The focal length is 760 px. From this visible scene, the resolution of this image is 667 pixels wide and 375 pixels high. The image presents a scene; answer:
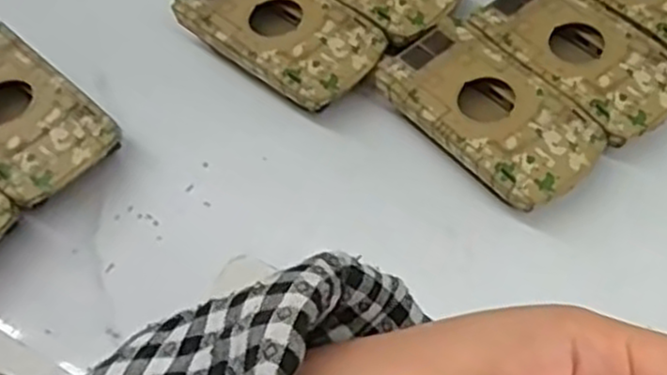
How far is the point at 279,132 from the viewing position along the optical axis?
1.149ft

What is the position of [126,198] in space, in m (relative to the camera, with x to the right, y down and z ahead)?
(-0.085, 0.005, 0.346)

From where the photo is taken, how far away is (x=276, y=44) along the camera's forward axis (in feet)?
1.151

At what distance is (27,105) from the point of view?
355 mm

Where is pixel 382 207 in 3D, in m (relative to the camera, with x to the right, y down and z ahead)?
(0.022, 0.009, 0.330)

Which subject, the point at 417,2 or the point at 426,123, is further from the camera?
the point at 417,2

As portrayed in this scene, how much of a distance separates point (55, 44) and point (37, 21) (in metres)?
0.025

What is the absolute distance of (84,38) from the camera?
1.362 ft

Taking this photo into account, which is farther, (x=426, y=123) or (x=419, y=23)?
(x=419, y=23)

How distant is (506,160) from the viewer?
293 mm

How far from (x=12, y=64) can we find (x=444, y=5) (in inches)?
7.56

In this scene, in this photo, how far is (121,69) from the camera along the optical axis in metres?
0.401

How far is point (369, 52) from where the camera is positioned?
1.124 feet

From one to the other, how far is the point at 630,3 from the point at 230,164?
194 millimetres

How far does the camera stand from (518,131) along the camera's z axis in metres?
0.299

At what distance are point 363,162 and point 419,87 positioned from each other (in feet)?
0.138

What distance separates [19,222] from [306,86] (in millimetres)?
127

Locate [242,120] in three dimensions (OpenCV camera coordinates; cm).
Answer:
(-3.9, -3.0, 35.9)

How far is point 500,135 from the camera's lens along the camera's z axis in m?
0.300

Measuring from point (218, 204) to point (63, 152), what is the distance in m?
0.064
